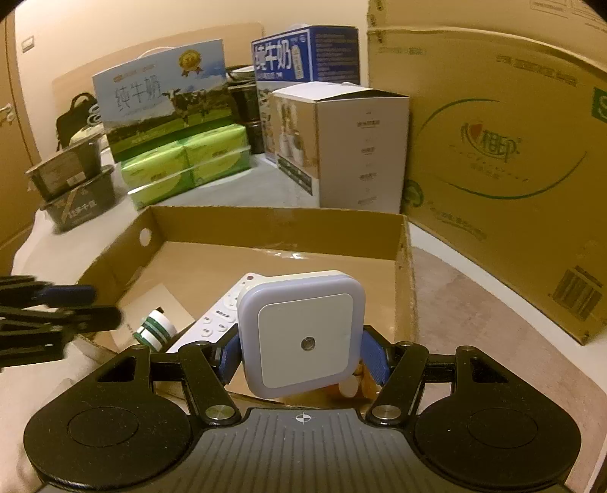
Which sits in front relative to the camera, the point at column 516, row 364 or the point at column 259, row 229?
point at column 516, row 364
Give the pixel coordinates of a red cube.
not visible
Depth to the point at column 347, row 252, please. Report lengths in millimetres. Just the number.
334
